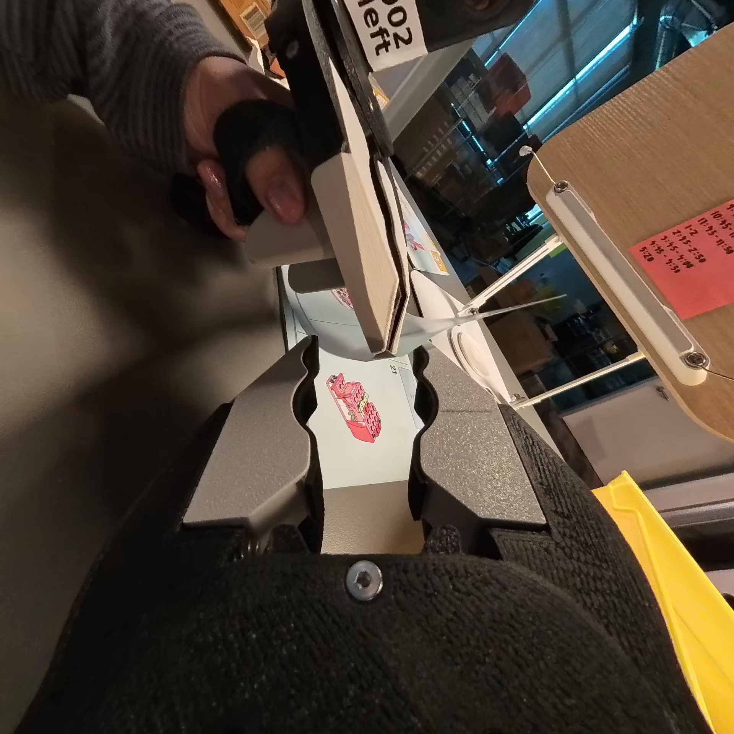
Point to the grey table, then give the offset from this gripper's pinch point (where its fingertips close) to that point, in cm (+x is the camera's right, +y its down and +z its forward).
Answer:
[153, 329], offset (-9.3, -0.3, -1.9)

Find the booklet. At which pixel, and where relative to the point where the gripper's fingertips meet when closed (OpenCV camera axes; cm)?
(365, 432), offset (-0.1, 5.5, 4.0)

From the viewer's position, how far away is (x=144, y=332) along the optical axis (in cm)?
13.1

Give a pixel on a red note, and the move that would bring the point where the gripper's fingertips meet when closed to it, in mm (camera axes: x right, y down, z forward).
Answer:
[691,258], offset (268, -76, 101)

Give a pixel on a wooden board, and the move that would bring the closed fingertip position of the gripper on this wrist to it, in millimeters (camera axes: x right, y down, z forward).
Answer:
(643, 166), offset (256, -171, 131)

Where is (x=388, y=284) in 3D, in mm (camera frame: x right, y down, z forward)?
(8, -29, 107)

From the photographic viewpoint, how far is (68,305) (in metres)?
0.117

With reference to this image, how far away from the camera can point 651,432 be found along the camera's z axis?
3.037 metres

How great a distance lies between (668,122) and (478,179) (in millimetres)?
4522

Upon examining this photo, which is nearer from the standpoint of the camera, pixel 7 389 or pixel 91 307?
pixel 7 389

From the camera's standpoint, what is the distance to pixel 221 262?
0.180 m

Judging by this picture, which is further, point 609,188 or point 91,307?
point 609,188

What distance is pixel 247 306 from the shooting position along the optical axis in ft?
0.579

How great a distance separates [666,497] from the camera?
2.947 m

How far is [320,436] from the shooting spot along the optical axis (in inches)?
6.63

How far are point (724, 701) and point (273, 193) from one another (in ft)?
1.245

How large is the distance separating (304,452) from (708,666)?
299mm

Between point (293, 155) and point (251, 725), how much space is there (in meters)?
0.141

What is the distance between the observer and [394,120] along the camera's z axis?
317.7 cm

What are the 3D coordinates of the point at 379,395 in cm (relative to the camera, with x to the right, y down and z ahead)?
(0.9, 2.1, 22.1)

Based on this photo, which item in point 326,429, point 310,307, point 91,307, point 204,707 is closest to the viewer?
point 204,707
